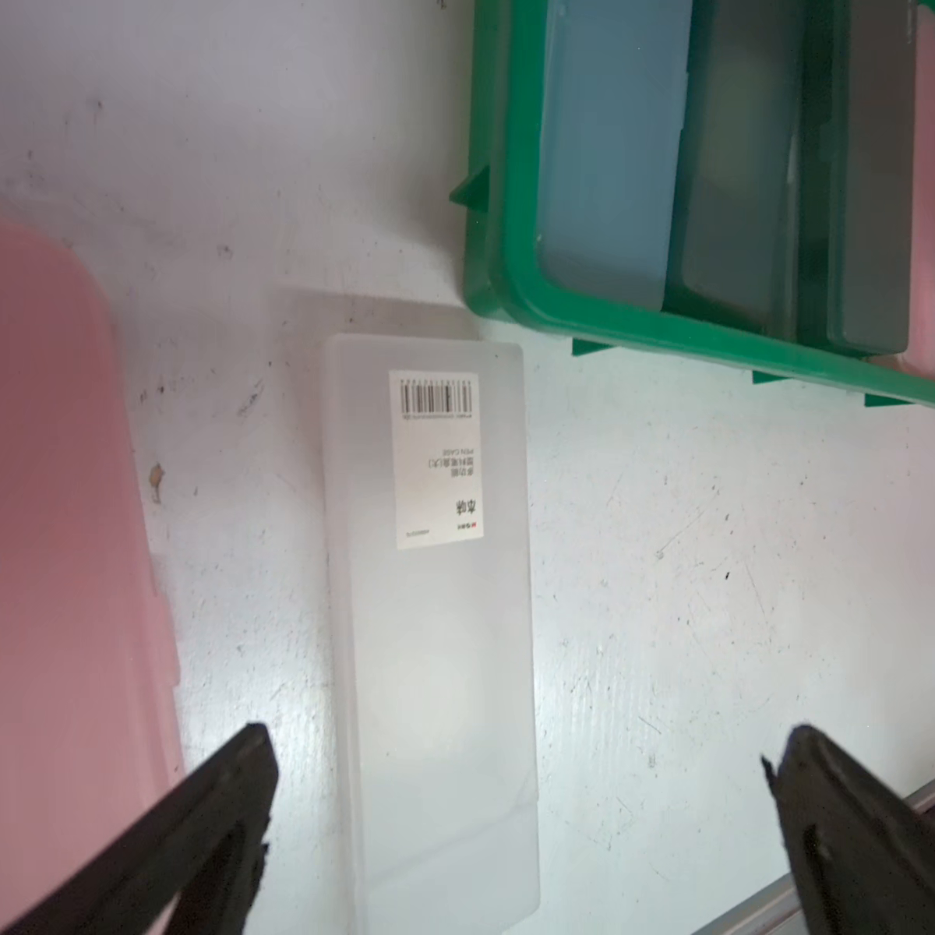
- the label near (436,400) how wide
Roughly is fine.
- 30mm
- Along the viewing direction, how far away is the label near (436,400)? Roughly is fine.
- 176mm
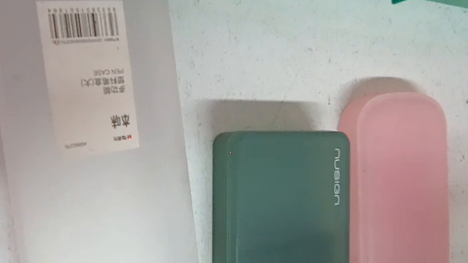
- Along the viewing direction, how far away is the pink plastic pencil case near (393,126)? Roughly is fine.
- 261mm
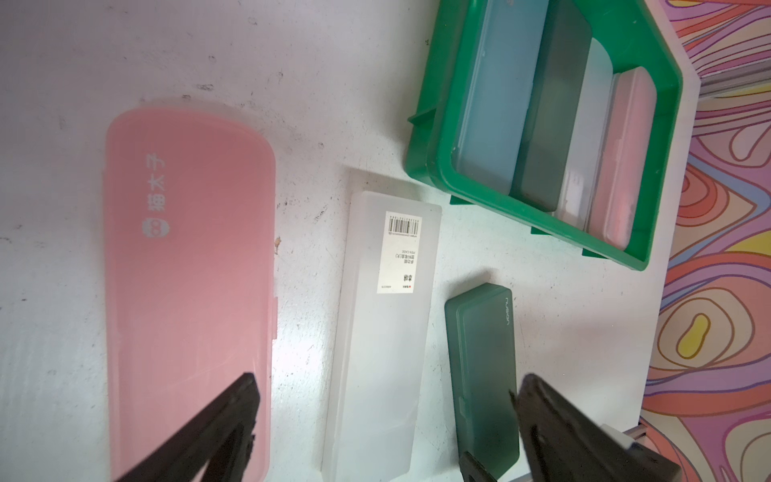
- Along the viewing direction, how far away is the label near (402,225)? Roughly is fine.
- 195mm
